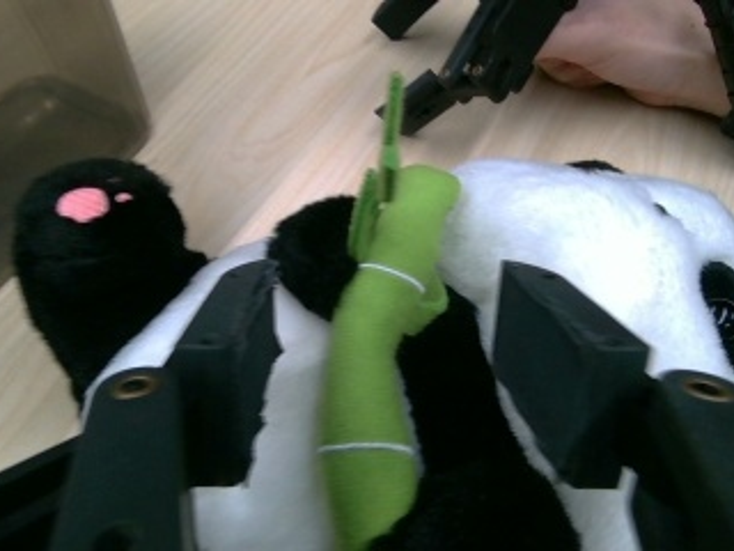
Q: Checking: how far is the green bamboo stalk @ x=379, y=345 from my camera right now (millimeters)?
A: about 119 millimeters
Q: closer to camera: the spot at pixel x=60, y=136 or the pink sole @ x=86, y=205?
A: the pink sole @ x=86, y=205
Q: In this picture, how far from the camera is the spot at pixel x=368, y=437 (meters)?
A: about 0.110 meters
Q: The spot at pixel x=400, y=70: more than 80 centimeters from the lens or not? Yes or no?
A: no
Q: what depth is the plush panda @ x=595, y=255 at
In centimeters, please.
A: about 12.8 centimeters
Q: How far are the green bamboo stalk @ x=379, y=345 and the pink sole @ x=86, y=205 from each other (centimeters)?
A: about 8.7 centimeters
